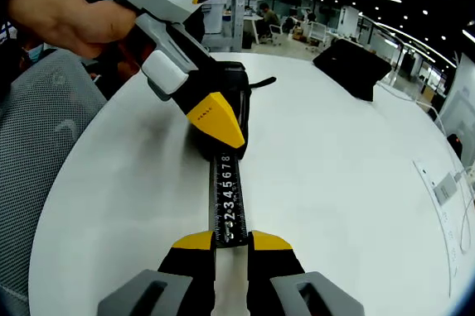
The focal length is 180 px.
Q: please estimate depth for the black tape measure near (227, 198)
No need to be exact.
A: It's 13 cm away.
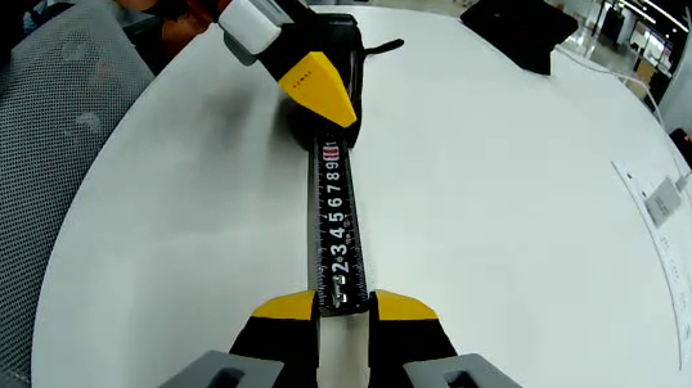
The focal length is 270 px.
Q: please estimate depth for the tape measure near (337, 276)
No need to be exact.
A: It's 12 cm away.
